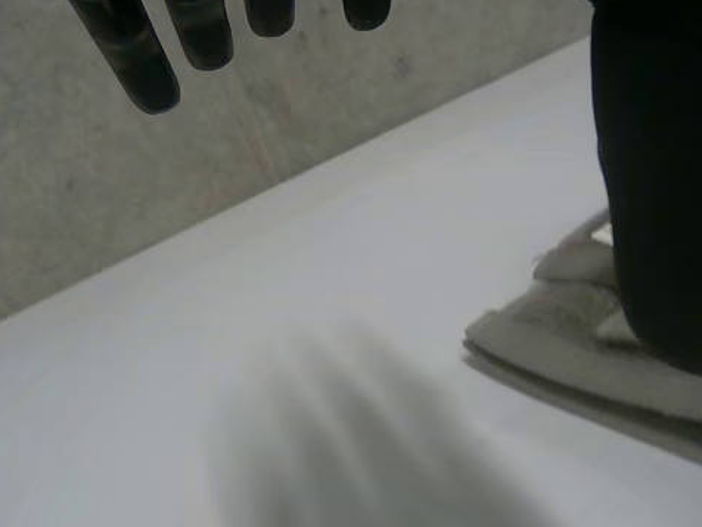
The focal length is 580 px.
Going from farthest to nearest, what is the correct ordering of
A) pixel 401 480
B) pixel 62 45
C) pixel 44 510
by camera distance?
pixel 62 45
pixel 44 510
pixel 401 480

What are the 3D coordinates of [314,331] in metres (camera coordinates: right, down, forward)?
(-0.021, 0.041, 0.354)

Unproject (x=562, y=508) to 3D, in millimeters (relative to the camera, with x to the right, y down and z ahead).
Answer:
(70, 81, 188)

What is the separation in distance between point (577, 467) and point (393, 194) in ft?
1.146

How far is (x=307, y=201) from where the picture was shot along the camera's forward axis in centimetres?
61.0

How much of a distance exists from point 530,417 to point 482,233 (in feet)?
0.574

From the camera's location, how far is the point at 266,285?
44.8cm

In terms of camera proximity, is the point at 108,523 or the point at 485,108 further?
the point at 485,108

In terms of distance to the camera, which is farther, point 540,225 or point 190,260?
point 190,260

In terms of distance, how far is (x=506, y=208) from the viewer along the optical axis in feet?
1.319

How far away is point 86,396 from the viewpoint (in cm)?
39.7

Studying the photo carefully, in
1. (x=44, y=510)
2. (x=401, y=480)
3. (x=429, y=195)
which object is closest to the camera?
(x=401, y=480)

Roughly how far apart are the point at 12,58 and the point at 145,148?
149 mm

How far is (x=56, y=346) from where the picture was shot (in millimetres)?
508

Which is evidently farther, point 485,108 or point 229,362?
point 485,108

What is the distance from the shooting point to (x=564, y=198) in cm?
38.2

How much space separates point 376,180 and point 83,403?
1.062 feet

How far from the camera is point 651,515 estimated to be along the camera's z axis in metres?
0.176

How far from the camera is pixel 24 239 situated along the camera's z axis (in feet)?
2.096

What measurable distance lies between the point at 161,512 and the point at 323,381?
9.4cm

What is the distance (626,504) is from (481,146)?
0.404 meters

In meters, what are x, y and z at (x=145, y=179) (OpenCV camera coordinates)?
(-0.232, -0.096, 0.668)

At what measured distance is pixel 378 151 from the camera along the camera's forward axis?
2.227 ft
